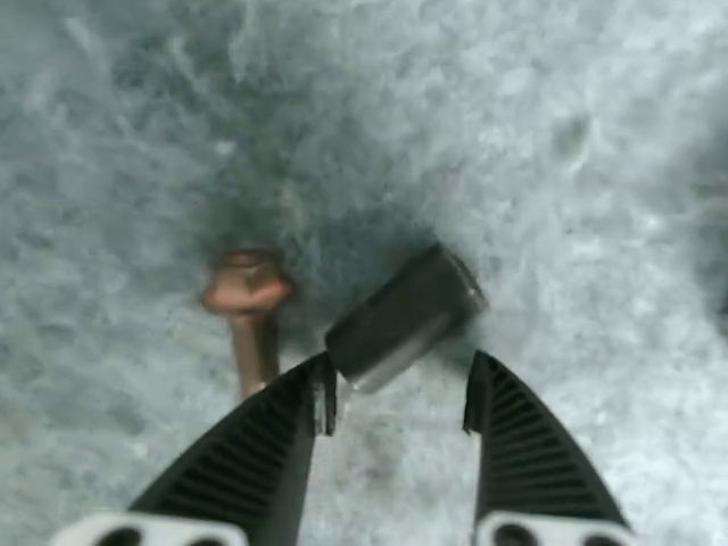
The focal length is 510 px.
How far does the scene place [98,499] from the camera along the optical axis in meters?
0.139

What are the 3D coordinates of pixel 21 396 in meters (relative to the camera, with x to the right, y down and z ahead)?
(-0.092, 0.032, 0.132)

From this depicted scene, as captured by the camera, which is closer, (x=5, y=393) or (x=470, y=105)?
(x=470, y=105)

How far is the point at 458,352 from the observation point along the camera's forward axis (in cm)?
12.3

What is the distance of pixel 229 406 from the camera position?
0.129 meters

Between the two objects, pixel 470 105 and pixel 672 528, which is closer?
pixel 470 105

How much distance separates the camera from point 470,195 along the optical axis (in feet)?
0.371

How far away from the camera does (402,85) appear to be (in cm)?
10.8

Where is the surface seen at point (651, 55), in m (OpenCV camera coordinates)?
(0.056, -0.044, 0.104)

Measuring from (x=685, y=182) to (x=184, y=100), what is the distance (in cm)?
10.9

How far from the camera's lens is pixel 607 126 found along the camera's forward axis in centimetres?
10.8

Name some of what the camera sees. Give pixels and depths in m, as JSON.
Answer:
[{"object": "short black sleeve", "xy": [403, 315], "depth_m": 0.112}, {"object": "copper bolt", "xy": [248, 306], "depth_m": 0.120}]

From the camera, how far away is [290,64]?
108mm

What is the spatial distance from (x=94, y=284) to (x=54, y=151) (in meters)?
0.031

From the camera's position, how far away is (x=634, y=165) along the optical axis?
0.110m

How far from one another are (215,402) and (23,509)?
0.222ft

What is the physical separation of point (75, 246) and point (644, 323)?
133 millimetres
